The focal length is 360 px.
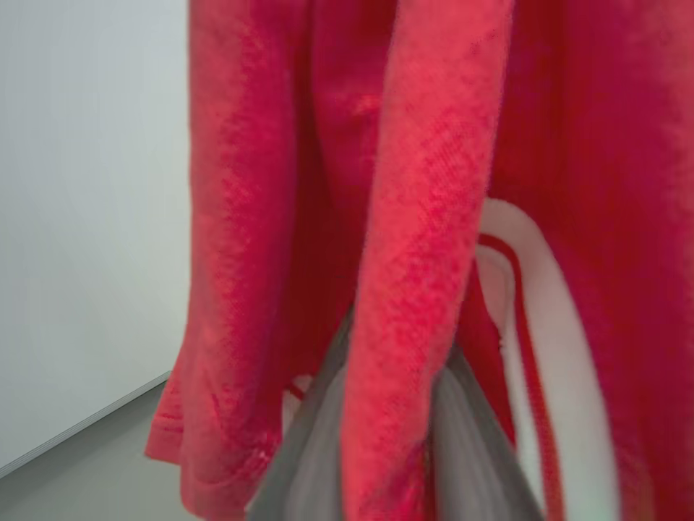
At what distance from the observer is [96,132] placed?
19.60 inches

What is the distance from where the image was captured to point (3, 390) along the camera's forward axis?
48.0 cm

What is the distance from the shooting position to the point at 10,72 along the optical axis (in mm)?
410

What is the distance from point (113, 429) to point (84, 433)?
0.04m

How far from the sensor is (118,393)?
2.012ft

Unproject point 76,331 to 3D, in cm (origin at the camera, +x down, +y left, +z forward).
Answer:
(10.3, 39.3, 53.8)

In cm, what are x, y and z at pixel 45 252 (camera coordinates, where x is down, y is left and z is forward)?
(-0.9, 39.0, 48.7)

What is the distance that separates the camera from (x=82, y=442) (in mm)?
546

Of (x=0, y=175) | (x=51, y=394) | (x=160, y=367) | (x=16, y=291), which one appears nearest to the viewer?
(x=0, y=175)

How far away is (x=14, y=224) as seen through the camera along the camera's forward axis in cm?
45.2

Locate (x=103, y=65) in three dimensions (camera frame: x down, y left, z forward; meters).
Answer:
(-0.248, 0.309, 0.485)

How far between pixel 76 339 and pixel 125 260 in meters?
0.14

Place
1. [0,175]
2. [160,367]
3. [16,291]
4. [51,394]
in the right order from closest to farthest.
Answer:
1. [0,175]
2. [16,291]
3. [51,394]
4. [160,367]

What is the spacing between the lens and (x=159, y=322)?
0.64 metres

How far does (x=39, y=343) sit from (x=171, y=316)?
187 mm

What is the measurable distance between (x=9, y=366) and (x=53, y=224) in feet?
0.65

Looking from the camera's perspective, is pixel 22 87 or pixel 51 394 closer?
pixel 22 87

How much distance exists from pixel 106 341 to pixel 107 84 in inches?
14.57

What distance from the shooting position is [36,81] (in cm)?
42.9

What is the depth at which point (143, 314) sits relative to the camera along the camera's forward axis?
0.61m

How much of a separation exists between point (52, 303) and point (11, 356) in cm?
8.3

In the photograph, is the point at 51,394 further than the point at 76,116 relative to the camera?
Yes

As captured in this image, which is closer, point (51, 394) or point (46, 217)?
point (46, 217)
